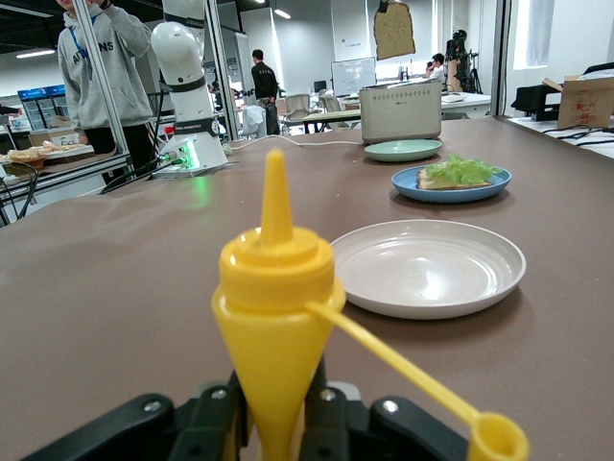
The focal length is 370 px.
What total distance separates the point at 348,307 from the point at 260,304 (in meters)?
0.259

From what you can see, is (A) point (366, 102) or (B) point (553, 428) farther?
(A) point (366, 102)

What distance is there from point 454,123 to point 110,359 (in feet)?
4.995

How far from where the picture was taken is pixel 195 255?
0.507m

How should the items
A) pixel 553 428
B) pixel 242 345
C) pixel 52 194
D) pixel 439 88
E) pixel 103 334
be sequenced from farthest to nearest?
pixel 52 194
pixel 439 88
pixel 103 334
pixel 553 428
pixel 242 345

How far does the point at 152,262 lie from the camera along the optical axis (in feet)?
1.644

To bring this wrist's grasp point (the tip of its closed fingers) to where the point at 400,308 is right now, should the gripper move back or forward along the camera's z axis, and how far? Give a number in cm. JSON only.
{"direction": "forward", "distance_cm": 13.4}

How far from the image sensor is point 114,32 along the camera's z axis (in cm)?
194.9

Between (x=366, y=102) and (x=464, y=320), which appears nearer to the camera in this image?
(x=464, y=320)

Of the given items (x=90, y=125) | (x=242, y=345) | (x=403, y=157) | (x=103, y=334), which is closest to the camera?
(x=242, y=345)

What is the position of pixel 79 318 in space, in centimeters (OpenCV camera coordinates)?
(-24.0, 9.0, 38.4)

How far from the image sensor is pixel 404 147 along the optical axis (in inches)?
40.92

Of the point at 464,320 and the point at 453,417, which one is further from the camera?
the point at 464,320

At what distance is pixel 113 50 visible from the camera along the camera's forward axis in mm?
1947

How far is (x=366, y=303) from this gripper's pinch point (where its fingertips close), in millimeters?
163

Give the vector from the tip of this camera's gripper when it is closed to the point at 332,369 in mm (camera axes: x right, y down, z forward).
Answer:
(28, 42, 112)

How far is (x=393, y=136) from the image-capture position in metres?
1.172

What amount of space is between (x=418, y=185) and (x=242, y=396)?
584 mm

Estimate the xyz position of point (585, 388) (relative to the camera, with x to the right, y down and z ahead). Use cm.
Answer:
(17.6, 9.9, 23.4)

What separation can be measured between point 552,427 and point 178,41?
1062 mm

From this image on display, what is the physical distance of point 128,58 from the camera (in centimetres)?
201.6

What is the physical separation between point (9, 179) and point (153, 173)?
72.9 cm

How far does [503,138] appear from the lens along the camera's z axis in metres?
1.075

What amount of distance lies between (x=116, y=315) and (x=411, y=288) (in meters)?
0.301

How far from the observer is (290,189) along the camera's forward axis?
792 mm

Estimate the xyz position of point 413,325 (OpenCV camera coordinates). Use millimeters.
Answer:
(88, 79, 314)

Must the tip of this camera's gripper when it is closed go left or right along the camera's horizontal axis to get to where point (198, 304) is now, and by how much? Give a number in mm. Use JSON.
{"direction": "left", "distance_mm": 105}
